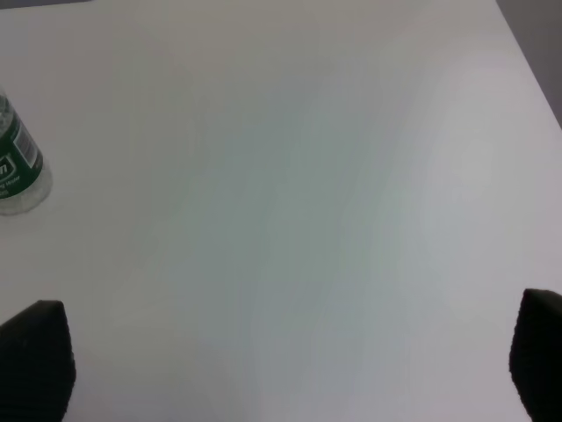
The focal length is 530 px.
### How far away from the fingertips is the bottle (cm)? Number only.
35

